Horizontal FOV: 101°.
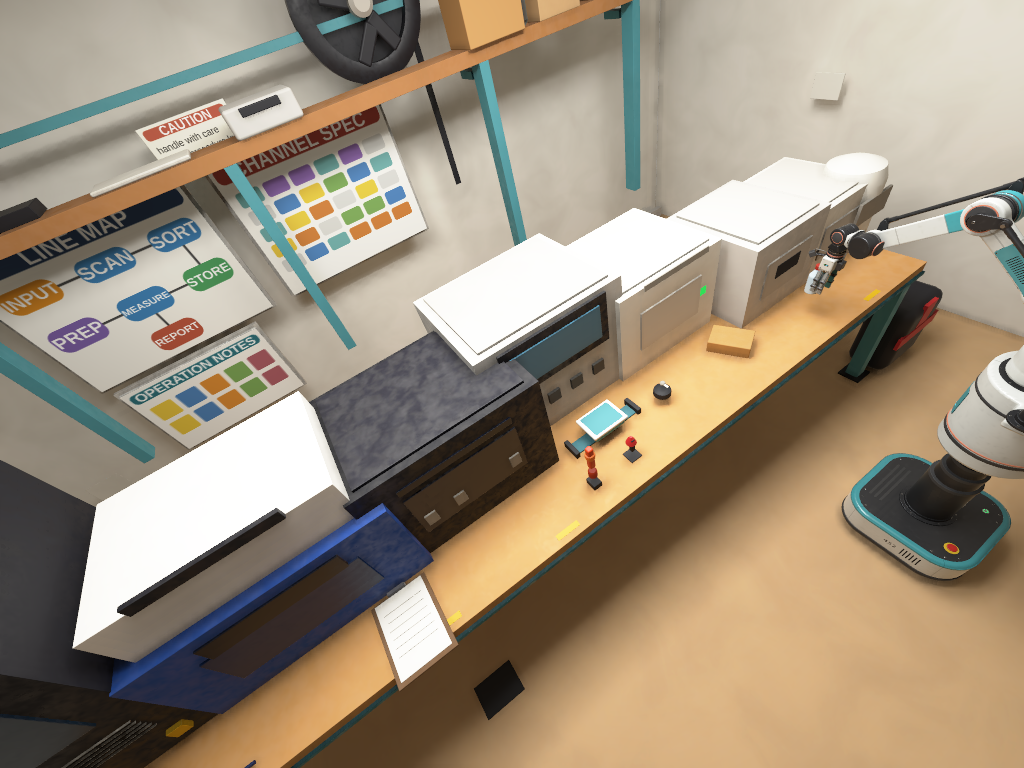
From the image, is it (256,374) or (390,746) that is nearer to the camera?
(390,746)

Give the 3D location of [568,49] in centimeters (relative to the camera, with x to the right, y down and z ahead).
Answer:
(41.5, -245.5, 308.3)

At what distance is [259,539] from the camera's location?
1.15 m

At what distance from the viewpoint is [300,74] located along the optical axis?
2363 mm

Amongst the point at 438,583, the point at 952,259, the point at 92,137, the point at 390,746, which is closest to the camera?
the point at 438,583

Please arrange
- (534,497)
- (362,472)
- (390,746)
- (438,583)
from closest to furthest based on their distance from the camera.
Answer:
(362,472), (438,583), (534,497), (390,746)

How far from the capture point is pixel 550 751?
1748mm

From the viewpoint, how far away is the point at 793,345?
6.240 ft

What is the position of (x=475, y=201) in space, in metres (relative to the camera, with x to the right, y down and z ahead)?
(-0.289, -1.445, 3.325)

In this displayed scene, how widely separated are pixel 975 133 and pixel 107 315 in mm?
4780

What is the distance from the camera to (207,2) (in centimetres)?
204.1

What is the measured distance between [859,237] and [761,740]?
1.98m

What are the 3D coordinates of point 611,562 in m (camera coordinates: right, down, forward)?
(0.520, 0.933, 2.195)

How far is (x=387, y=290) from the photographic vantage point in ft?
10.92

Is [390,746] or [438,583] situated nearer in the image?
[438,583]

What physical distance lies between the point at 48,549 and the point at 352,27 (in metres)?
2.52

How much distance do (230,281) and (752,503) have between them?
321.9 centimetres

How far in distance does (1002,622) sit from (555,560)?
1865 millimetres

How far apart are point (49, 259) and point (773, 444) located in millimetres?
3902

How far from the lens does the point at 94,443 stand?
2.80 metres

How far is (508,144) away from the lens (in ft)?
10.57

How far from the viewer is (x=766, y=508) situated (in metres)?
2.20

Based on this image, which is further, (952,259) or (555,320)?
(952,259)
